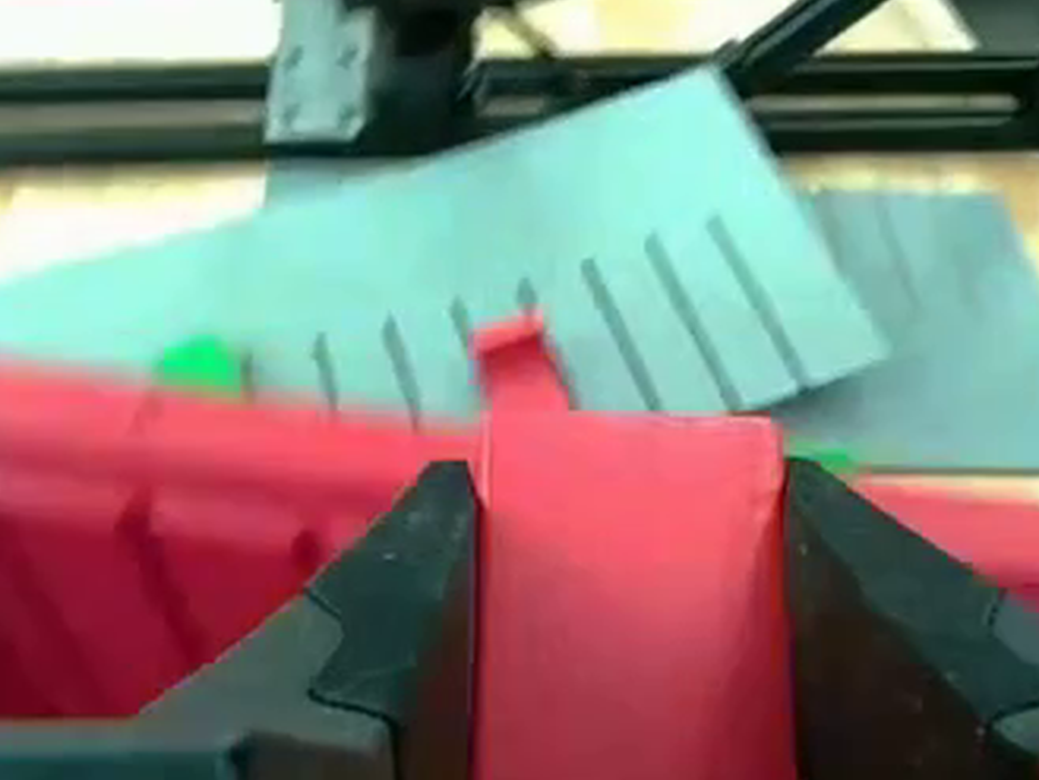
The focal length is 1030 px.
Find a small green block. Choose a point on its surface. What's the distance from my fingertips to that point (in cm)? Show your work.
Where the fingertips would meet: pixel (621, 511), depth ≈ 11.0 cm
Small green block: pixel (197, 355), depth ≈ 43.3 cm
Forward = object depth - fingertip depth = 43.3 - 11.0 = 32.3 cm
Right of the fingertips ≈ -15.0 cm
Down from the fingertips ≈ -0.9 cm
Straight-line distance = sqrt(forward^2 + right^2 + down^2) = sqrt(32.3^2 + (-15.0)^2 + (-0.9)^2) = 35.6 cm
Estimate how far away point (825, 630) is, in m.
0.083
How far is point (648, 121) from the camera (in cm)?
51.4
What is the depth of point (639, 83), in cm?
59.7
